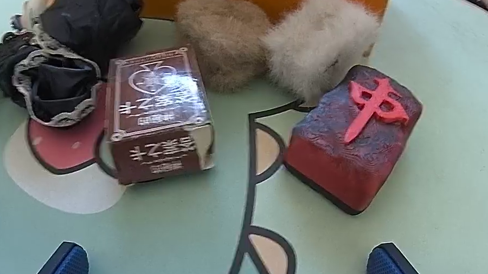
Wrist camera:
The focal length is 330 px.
(1) Can I get the width of the brown card box at (159, 119)?
(A) 8 cm (B) 16 cm (C) 33 cm (D) 4 cm
Solution: (D) 4 cm
(2) Estimate depth: the red block at (370, 110).
(A) 12 cm (B) 21 cm
Solution: (A) 12 cm
(3) What depth would a depth sensor at the camera report for the brown card box at (159, 119)?
(A) 6 cm (B) 3 cm (C) 25 cm (D) 12 cm
Solution: (D) 12 cm
(4) Distance from the red block at (370, 110) to the brown card box at (159, 119)?
(A) 8 cm (B) 17 cm
Solution: (A) 8 cm
